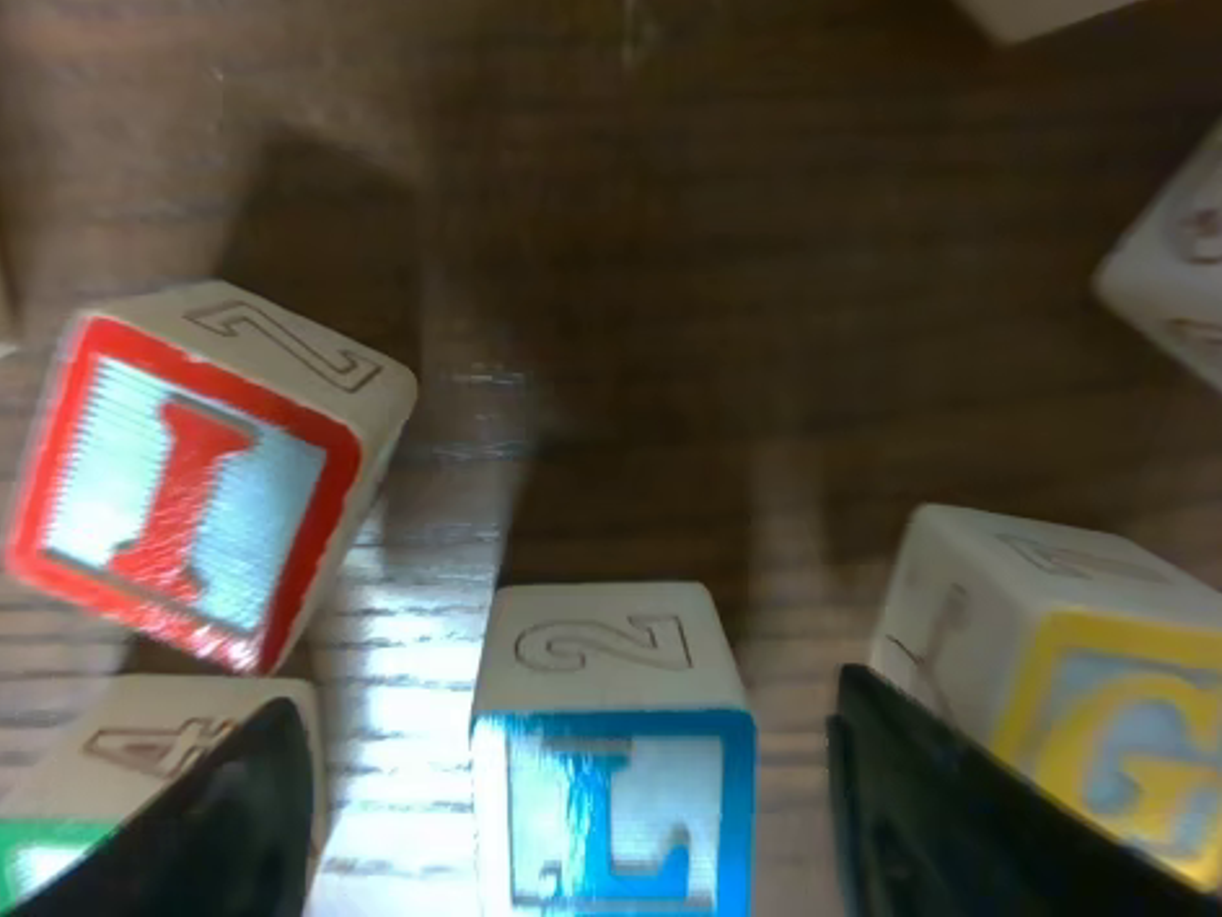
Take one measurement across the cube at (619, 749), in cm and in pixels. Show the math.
Real size ≈ 3.0 cm
Edge pixels: (472, 749), (754, 749)
Size in the image = 754 - 472 = 282 px
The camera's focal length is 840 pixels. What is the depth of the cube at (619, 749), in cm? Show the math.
Depth = focal length * real size / size in the image = 840 * 3.0 / 282 = 8.9 cm
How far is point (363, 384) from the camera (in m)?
0.095
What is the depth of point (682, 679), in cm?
9.3
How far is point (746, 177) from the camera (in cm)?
10.3
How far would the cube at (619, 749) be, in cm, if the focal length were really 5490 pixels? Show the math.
Depth = focal length * real size / size in the image = 5490 * 3.0 / 282 = 58.4 cm
